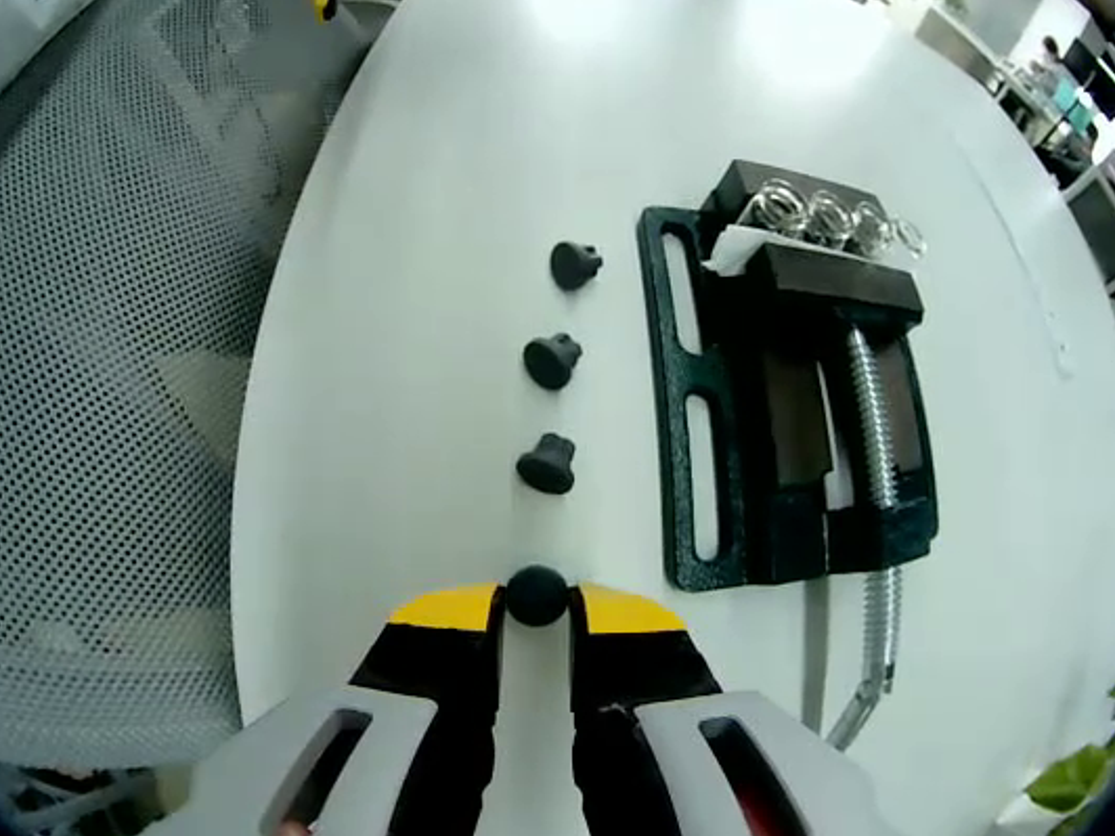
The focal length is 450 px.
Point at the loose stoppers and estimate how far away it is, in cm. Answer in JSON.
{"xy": [554, 359], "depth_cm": 14.4}
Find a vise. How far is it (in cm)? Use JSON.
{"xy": [686, 430], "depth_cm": 14.4}
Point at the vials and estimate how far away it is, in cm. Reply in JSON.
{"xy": [831, 218], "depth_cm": 12.3}
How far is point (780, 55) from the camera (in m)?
0.264
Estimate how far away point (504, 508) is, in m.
0.140
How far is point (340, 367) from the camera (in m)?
0.155
